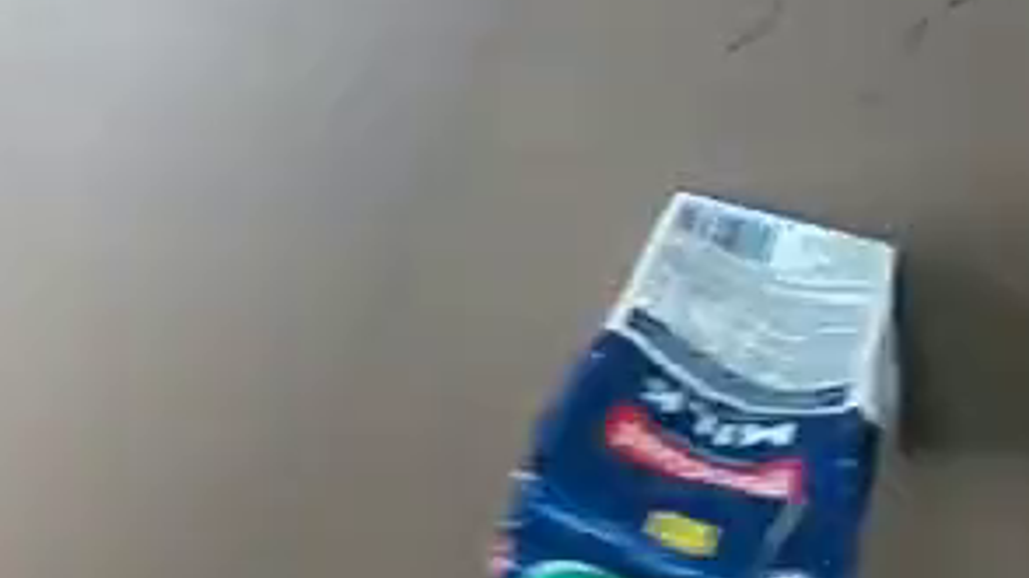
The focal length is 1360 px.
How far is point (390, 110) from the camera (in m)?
0.47
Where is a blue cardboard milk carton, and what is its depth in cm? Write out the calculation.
Position in the image: (677, 548)
Endpoints: (541, 428), (852, 573)
Size in the image = √((852 − 541)² + (573 − 428)²) = 343 px
Actual size ≈ 7.1 cm
Distance = focal length × actual size ÷ size in the image = 1360 × 7.1 ÷ 343 = 28.2 cm
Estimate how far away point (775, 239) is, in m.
0.42
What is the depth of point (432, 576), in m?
0.52
